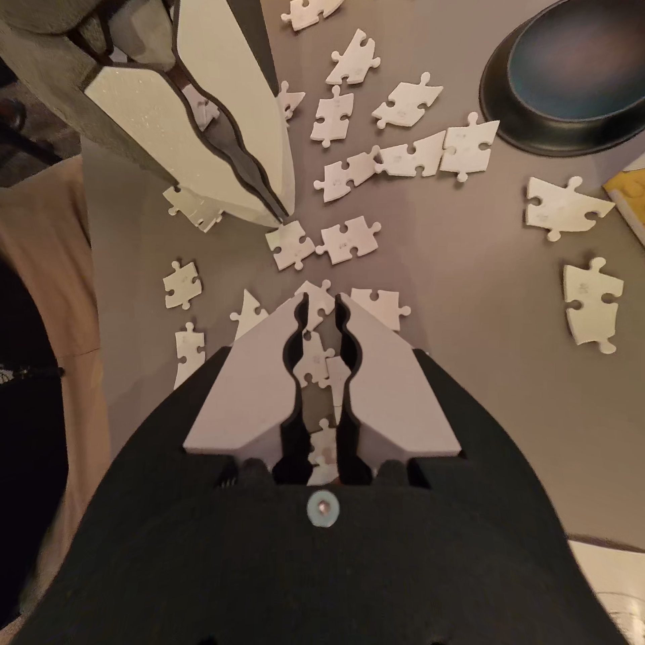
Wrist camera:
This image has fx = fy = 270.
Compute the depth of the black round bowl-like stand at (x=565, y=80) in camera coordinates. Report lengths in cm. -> 14.0 cm
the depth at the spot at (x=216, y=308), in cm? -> 19.3 cm
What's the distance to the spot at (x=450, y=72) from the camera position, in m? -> 0.168 m
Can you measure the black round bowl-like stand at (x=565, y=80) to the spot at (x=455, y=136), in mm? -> 54 mm
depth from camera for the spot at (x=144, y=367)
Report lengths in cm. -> 20.3 cm
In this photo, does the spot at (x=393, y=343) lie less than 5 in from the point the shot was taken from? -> yes
